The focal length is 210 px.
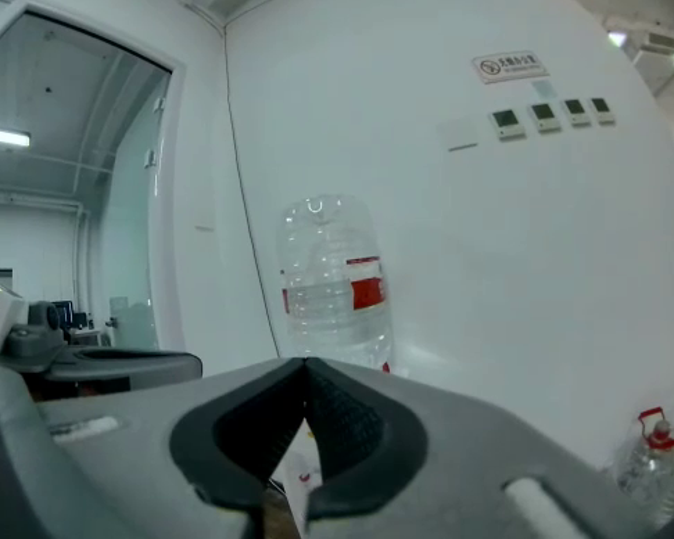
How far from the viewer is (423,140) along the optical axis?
55.4cm

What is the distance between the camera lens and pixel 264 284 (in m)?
0.78

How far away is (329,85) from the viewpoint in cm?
64.2

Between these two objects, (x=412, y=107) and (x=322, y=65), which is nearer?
(x=412, y=107)

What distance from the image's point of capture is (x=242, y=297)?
0.82 metres

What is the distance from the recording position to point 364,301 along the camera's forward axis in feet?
1.42

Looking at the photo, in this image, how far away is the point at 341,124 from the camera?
0.64m

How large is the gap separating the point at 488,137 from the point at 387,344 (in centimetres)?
64.1

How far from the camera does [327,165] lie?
666 mm

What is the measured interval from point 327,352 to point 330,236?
0.24 metres

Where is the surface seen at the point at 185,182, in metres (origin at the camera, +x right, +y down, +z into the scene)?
(-0.677, -0.390, 0.740)

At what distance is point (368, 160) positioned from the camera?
61.8 centimetres

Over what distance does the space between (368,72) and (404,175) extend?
44.3 cm

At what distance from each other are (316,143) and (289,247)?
1.499ft

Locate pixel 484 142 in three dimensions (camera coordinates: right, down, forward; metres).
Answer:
(0.442, -0.355, 0.491)

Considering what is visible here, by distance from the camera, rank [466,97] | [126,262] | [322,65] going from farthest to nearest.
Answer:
[126,262], [322,65], [466,97]

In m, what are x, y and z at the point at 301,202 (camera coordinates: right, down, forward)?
(-0.079, -0.151, 0.454)

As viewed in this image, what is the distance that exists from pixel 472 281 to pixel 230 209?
0.94 metres

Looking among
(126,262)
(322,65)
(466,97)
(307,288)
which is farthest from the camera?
(126,262)

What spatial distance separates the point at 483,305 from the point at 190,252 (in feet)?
3.46

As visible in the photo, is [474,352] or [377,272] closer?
[377,272]

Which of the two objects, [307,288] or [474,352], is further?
[474,352]

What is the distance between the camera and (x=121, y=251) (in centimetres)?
76.2
